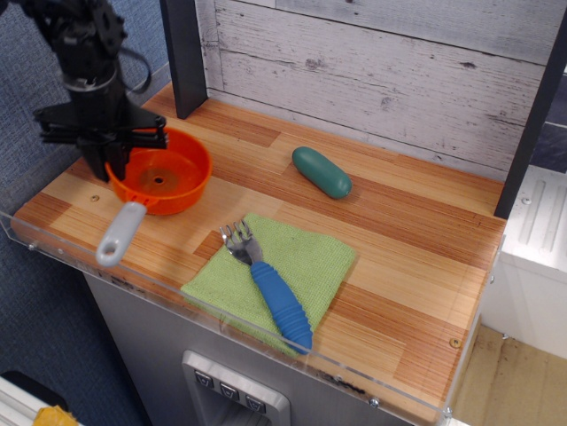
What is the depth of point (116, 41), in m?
0.381
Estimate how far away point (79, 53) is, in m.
0.365
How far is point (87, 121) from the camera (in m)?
0.415
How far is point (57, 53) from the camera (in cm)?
36.7
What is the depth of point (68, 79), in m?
0.383
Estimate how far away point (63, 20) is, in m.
0.368
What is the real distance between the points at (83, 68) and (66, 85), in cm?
1.9
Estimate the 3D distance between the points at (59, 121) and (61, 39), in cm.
8.1
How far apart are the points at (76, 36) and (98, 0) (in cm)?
3.2
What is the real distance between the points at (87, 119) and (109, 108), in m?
0.022
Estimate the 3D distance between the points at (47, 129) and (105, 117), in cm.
5.8
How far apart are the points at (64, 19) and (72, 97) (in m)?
0.055
